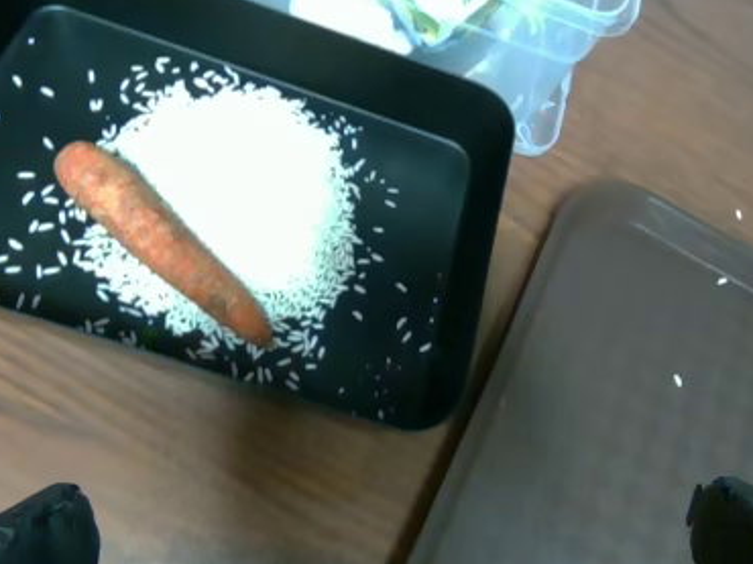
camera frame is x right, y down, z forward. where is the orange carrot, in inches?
(-3.9, -0.7, 11.6)
